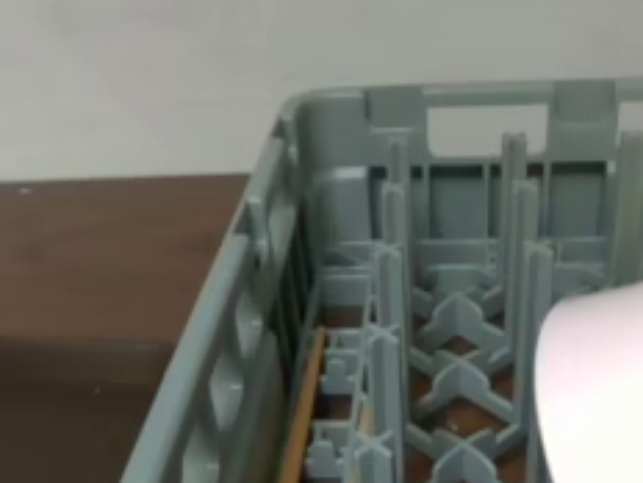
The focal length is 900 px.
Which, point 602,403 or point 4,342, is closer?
point 602,403

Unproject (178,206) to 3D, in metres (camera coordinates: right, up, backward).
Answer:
(-0.090, 0.021, -0.580)

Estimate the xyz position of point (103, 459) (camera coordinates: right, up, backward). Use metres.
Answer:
(-0.089, -0.089, -0.365)

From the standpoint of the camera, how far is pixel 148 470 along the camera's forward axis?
8.46 inches

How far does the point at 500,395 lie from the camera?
363 millimetres

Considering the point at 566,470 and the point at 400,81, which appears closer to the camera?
the point at 566,470

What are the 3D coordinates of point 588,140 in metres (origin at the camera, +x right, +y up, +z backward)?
(0.132, 0.049, -0.443)

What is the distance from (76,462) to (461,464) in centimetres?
15.7

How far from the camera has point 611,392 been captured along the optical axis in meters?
0.209

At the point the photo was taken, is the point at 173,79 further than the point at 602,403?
Yes

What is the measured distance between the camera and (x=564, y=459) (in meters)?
0.208

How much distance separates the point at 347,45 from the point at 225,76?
0.081m

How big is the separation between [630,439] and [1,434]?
27.9 cm

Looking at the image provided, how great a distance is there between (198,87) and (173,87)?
0.054 feet

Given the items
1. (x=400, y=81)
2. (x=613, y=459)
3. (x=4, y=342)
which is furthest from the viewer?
(x=400, y=81)

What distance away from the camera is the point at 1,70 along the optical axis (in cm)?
60.1

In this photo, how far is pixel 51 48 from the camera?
1.938 ft

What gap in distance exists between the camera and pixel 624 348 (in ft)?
0.706

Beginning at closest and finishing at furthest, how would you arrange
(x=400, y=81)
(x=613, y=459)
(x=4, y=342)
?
(x=613, y=459) < (x=4, y=342) < (x=400, y=81)

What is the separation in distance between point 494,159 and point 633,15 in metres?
0.162

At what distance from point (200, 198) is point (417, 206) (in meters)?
0.178

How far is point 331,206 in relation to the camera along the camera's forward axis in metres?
0.468

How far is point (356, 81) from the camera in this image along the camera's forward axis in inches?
22.81
